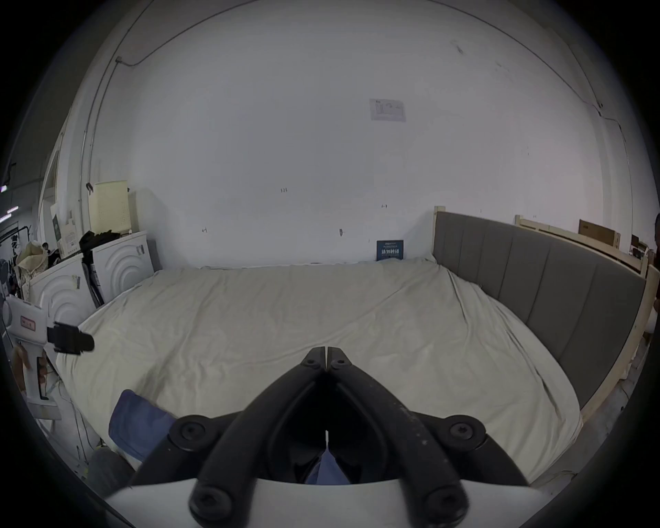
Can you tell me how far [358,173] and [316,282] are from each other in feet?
2.262

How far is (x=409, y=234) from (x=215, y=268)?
1.280 m

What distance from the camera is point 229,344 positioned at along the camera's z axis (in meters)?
0.476

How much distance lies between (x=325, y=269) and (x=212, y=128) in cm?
125.9

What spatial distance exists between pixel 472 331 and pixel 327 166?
108.0cm

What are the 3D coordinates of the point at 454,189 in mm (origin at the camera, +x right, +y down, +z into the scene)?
(818, -497, 1059)

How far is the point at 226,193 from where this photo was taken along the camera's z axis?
112.8 centimetres

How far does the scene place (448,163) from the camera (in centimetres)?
101.0

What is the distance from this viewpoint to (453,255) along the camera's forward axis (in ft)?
2.745

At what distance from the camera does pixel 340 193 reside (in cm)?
111.4

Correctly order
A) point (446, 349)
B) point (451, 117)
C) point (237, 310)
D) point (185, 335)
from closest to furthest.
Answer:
1. point (446, 349)
2. point (185, 335)
3. point (237, 310)
4. point (451, 117)

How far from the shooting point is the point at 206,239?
48.38 inches

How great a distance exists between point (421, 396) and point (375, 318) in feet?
0.952

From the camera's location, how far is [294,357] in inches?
17.51

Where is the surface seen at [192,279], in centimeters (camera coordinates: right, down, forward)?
(-80.4, 8.7, 95.4)

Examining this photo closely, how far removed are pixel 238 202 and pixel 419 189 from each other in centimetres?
116.3

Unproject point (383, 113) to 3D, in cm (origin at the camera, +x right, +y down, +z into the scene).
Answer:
(32.7, -93.2, 93.8)

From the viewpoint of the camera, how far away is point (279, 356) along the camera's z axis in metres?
0.447

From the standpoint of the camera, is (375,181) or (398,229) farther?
(398,229)

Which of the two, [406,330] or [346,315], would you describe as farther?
[346,315]

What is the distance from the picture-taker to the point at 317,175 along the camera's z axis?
108.4 cm

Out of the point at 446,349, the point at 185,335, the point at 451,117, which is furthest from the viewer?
the point at 451,117

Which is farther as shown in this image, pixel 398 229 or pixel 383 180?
pixel 398 229
